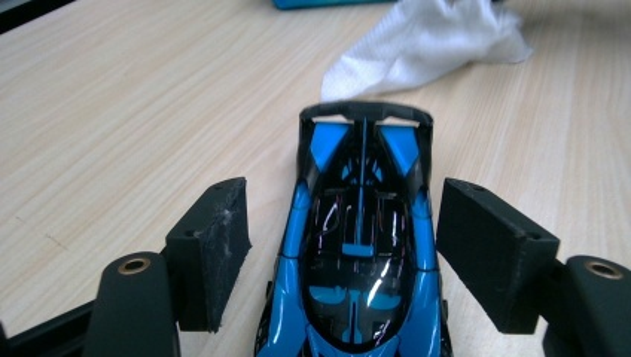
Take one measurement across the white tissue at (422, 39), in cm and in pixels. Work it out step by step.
True size ≈ 12.5 cm
Edges: (338, 60), (516, 17)
Size in pixels = √((516 - 338)² + (60 - 17)²) = 183 px
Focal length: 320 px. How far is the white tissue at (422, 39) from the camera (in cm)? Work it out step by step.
Distance = focal length × true size / size in pixels = 320 × 12.5 / 183 = 21.9 cm
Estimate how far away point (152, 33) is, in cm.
30.6
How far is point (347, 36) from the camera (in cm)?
28.3
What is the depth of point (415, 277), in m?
0.12
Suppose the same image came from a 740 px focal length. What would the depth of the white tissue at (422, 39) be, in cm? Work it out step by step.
Distance = focal length × true size / size in pixels = 740 × 12.5 / 183 = 50.5 cm
